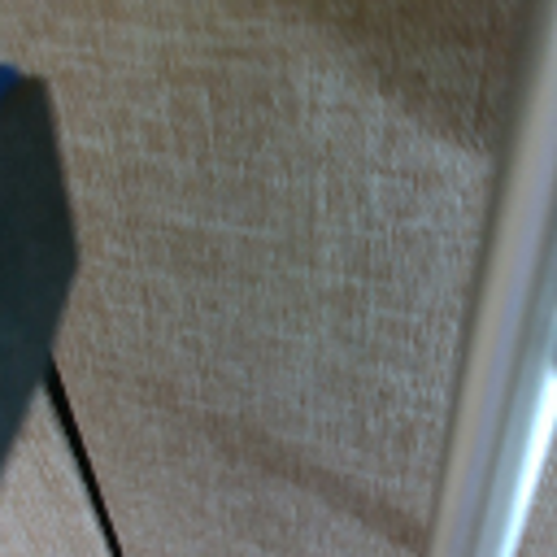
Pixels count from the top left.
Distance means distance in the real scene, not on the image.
(1) Calculate the distance from point x=311, y=93 to point x=293, y=341. A rough figure will do. Say it as you would aloud.
Solution: Four centimetres.
(2) At what distance from the camera does point x=241, y=263 appear? A rough figure will do. Say it as you would aloud.
Solution: Eleven centimetres.
(3) Let me know the depth of point x=228, y=459. A rough figure will do. Say it as you would aloud.
Solution: Thirteen centimetres.
(4) Out of point x=293, y=341 and point x=219, y=106, which one is the farther away?
Solution: Point x=293, y=341.
